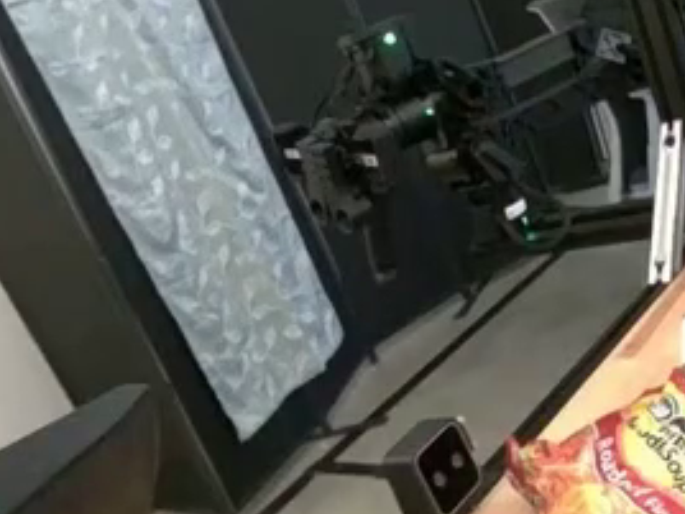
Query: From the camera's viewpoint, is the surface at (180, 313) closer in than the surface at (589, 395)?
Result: no
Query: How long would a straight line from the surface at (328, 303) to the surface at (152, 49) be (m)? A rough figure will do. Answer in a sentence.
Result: The distance is about 1.1 meters.
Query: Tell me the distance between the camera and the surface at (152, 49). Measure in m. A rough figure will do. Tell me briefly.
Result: 2.6 meters from the camera.
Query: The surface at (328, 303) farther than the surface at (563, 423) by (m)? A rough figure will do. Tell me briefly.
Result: Around 2.5 meters, I think.
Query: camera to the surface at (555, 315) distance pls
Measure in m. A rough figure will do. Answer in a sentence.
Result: It's roughly 3.1 meters from the lens.
